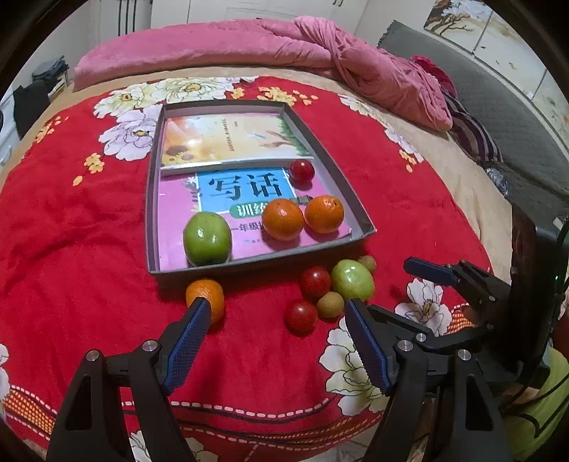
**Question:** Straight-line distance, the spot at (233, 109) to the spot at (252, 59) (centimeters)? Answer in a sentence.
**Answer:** Measured point to point, the spot at (233, 109) and the spot at (252, 59) are 40.1 cm apart.

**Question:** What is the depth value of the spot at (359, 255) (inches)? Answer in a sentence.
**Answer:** The spot at (359, 255) appears at a camera distance of 9.5 in.

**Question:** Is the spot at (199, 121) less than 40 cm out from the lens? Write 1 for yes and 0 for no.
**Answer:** 1

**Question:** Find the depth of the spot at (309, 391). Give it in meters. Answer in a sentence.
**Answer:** The camera is separated from the spot at (309, 391) by 0.161 m.

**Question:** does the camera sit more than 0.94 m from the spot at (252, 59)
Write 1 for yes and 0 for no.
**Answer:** 0

